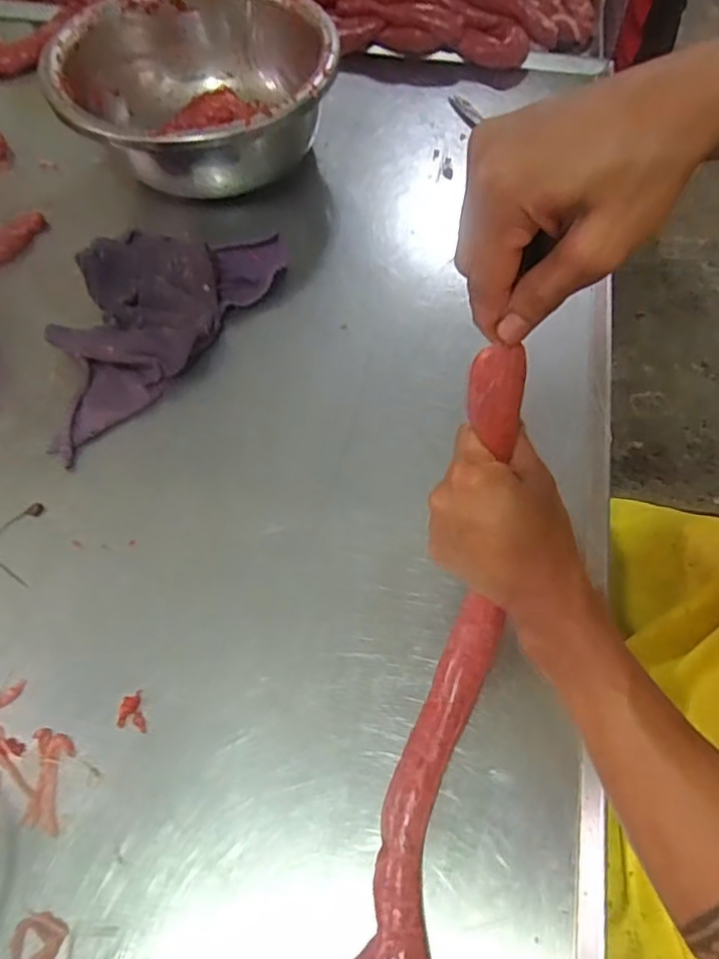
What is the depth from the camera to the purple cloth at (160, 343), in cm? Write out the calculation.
Opposite edges: (55, 449), (276, 237)
Real size across the view: about 28.9 cm
Size in pixels = sqrt((276 - 55)^2 + (449 - 237)^2) = 306 px
Focal length: about 630 px
Distance = focal length * real size / size in pixels = 630 * 28.9 / 306 = 59.5 cm
